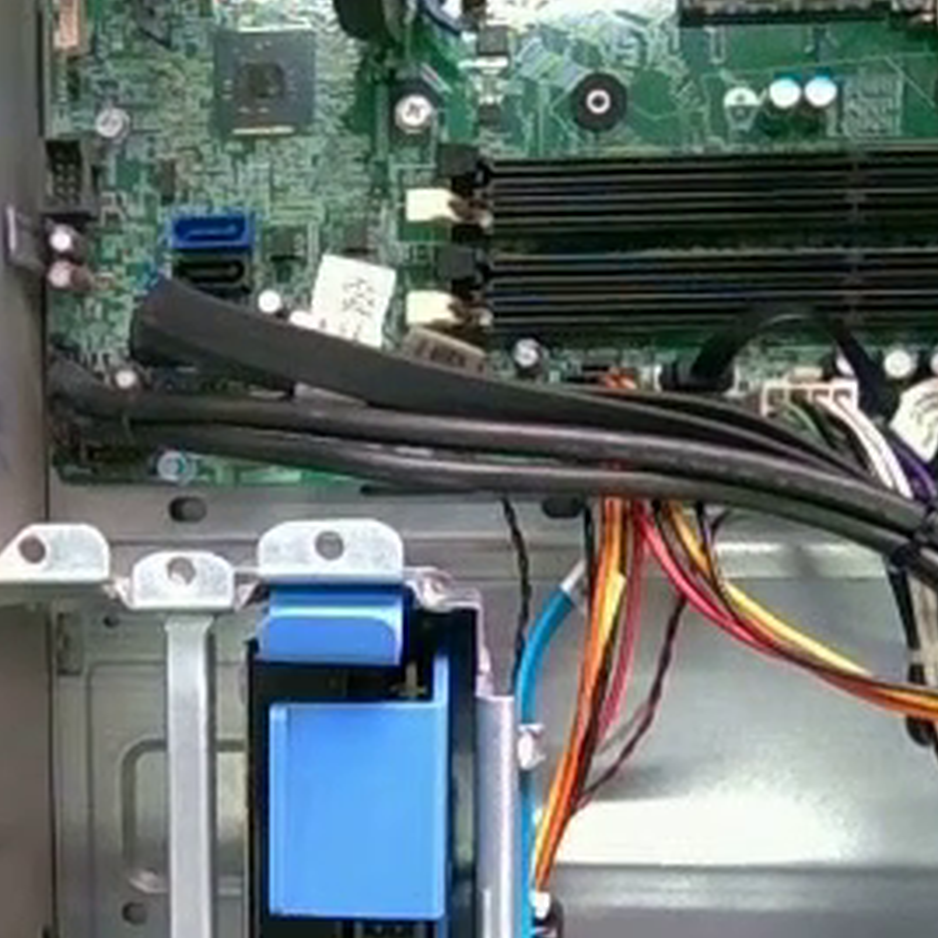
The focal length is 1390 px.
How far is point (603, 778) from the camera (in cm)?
31.0
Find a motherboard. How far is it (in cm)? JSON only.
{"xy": [523, 89], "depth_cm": 29.3}
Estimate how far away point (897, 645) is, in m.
0.306
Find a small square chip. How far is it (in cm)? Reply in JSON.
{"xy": [267, 64], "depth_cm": 29.7}
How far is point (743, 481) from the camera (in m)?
0.234
